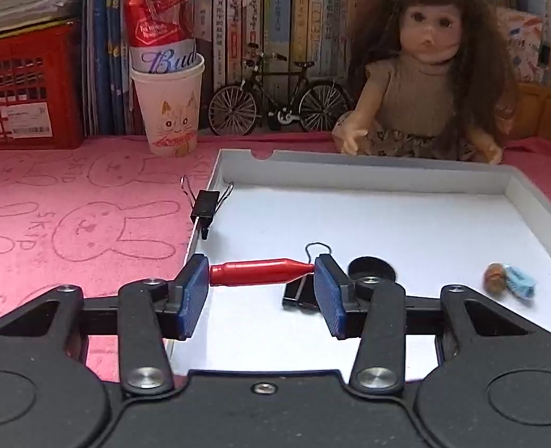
From the look of it, the spot at pixel (92,173) is 36.5 centimeters from the camera.
Of the spot at pixel (140,218) and the spot at pixel (343,357), the one with the larger depth is the spot at pixel (140,218).
The estimated distance from the spot at pixel (178,352) to the spot at pixel (374,141) is 30.5 centimeters.
Looking through the camera, the spot at pixel (178,352) is about 20.5 centimeters away.
The camera is separated from the spot at pixel (374,141) by 41.0 centimeters.
In the real scene, the spot at pixel (346,208) and the spot at pixel (343,357) are separated by 15.3 centimeters, point to point.
